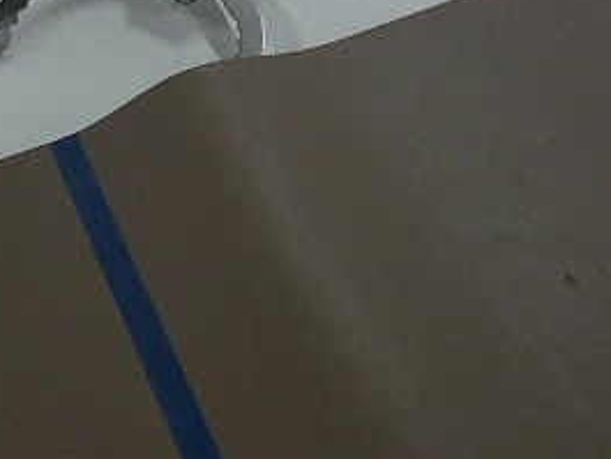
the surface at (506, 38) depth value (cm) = 38.4
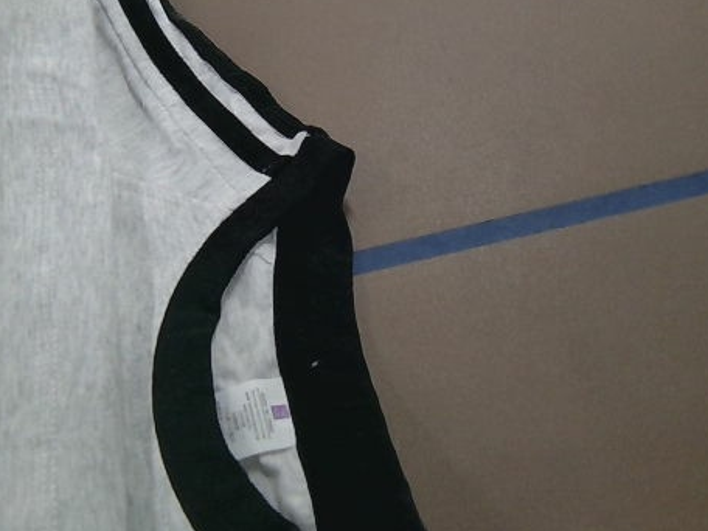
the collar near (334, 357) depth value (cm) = 24.0
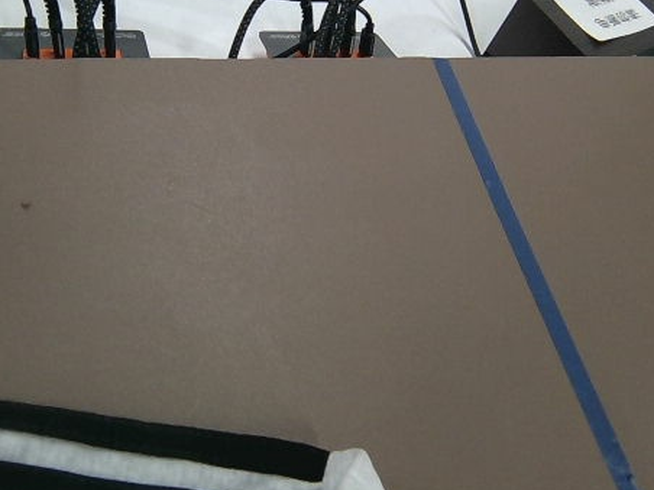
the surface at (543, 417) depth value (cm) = 27.8
